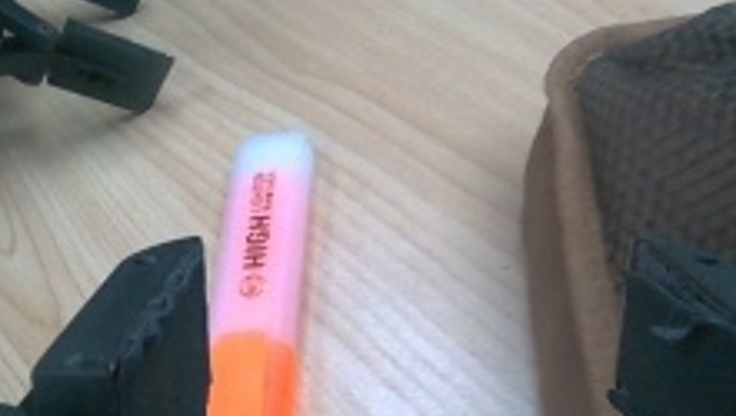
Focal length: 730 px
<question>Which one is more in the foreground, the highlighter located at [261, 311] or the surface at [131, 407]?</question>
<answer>The surface at [131, 407]</answer>
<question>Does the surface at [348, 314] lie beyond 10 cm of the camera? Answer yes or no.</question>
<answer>Yes</answer>
